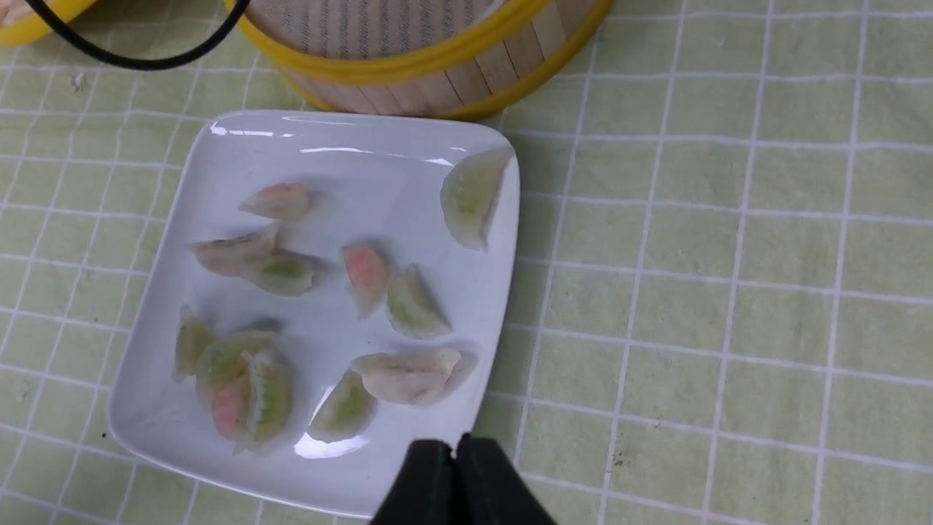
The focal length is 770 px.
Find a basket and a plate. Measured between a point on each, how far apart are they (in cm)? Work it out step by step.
Basket: at (462, 77), depth: about 44.2 cm
Plate: at (371, 162), depth: about 48.3 cm
Offset across the image: about 6.9 cm
Depth offset = 48.3 - 44.2 = 4.1 cm
Total distance = sqrt(offset across the image^2 + depth offset^2) = sqrt(6.9^2 + 4.1^2) = 8.0 cm
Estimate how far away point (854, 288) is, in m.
0.379
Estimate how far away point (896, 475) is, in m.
0.350
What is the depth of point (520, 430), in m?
0.413
